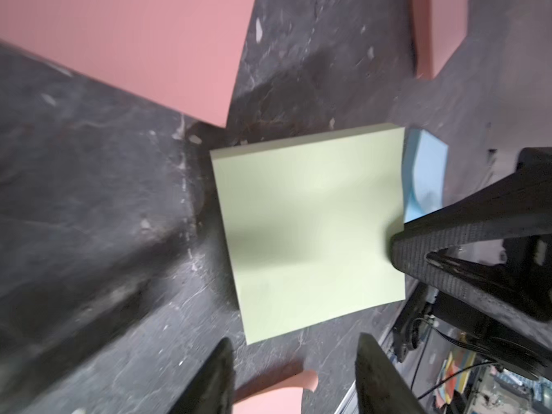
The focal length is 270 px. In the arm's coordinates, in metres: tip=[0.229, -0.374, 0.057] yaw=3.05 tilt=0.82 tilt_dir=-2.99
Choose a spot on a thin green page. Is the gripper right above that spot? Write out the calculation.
Thin green page: pixel (311, 192)
Going straight down, the gripper lands at: (256, 322)
Error right in the picture ≈ 0.018 m
Error up in the picture ≈ 0.050 m
Picture right, in the arm's axes = (cos(yaw), sin(yaw)) = (cos(3.05), sin(3.05)) = (-0.996, 0.091)
Picture up, in the arm's axes = (-sin(yaw), cos(yaw)) = (-0.091, -0.996)
Move = error right × picture right + error up × picture up = 0.018 × (-0.996, 0.091) + 0.050 × (-0.091, -0.996) = (-0.022, -0.048) m
New position = tip + move = (0.229, -0.374) + (-0.022, -0.048) = (0.207, -0.422) m
Length of the move = √((-0.022)² + (-0.048)²) = 0.053 m
Lined up (within 0.02 m)? 0.053 ≥ 0.02, so no
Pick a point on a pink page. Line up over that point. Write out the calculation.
Pink page: pixel (147, 27)
Going straight down, the gripper lands at: (256, 322)
Error right in the picture ≈ -0.021 m
Error up in the picture ≈ 0.097 m
Picture right, in the arm's axes = (cos(yaw), sin(yaw)) = (cos(3.05), sin(3.05)) = (-0.996, 0.091)
Picture up, in the arm's axes = (-sin(yaw), cos(yaw)) = (-0.091, -0.996)
Move = error right × picture right + error up × picture up = -0.021 × (-0.996, 0.091) + 0.097 × (-0.091, -0.996) = (0.012, -0.099) m
New position = tip + move = (0.229, -0.374) + (0.012, -0.099) = (0.241, -0.473) m
Length of the move = √(0.012² + (-0.099)²) = 0.100 m
Lined up before moving (within 0.02 m)? 0.100 ≥ 0.02, so no
